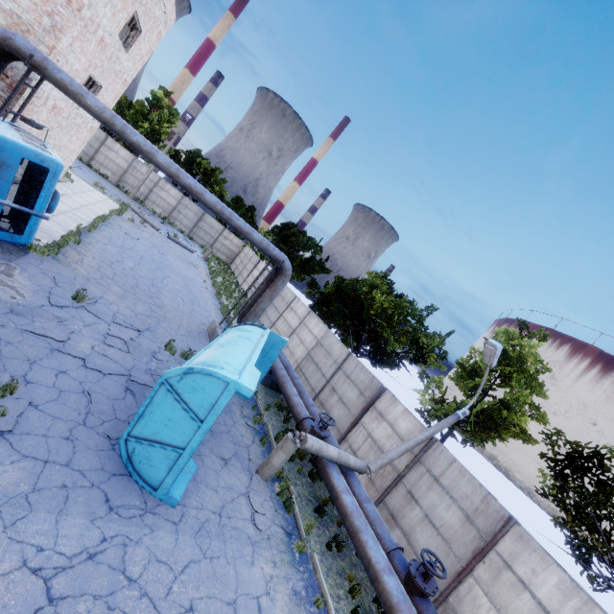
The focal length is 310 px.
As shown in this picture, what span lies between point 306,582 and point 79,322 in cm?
890

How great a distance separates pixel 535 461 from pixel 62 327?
76.3 metres

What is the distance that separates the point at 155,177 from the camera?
3412 centimetres

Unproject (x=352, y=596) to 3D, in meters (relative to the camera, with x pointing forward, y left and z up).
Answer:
(7.24, -1.08, -6.82)

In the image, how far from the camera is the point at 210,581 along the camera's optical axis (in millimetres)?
5348

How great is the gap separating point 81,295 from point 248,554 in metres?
8.71

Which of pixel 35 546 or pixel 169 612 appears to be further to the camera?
pixel 169 612

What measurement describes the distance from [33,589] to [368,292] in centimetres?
1820

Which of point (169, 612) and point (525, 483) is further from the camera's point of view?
point (525, 483)

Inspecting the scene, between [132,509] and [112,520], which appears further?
[132,509]

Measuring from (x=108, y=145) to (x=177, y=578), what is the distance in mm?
38595

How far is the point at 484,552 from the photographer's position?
8031 millimetres

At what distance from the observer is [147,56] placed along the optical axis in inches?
752

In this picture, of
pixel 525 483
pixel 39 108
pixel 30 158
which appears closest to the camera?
pixel 30 158

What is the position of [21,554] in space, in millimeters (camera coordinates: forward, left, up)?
(4008, 3726, -3225)

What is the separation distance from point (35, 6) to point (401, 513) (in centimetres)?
2059

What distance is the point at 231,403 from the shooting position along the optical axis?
1102cm

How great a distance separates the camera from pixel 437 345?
1936cm

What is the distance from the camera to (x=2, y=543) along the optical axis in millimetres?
3969

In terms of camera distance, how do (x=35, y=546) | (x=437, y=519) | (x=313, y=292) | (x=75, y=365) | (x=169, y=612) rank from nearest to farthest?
(x=35, y=546) < (x=169, y=612) < (x=75, y=365) < (x=437, y=519) < (x=313, y=292)

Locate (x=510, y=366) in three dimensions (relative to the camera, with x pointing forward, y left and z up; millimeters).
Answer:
(15000, -9961, -2883)

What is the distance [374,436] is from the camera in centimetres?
1214

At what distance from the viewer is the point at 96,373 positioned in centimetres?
766
